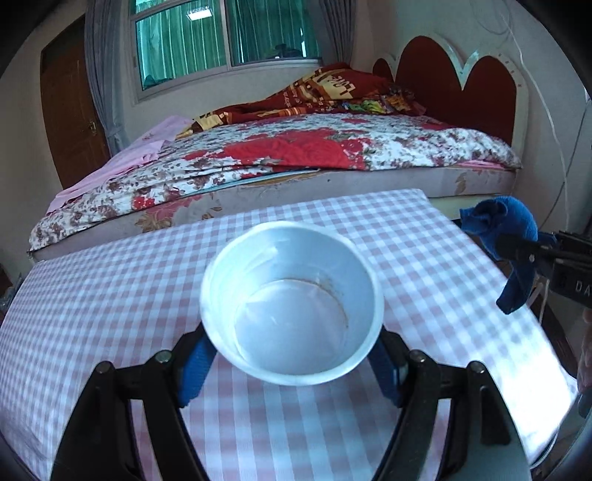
<question>Taking depth into account, what's the distance between the bed at <296, 155> and the checked table at <110, 296>?</question>
<answer>17.4 in</answer>
<question>distance from camera to point <409, 243>?</question>
<answer>11.7 in</answer>
<question>How far back is the checked table at <110, 296> relative to point <252, 367>, as seen by the camera?</question>
<answer>7.9 in</answer>
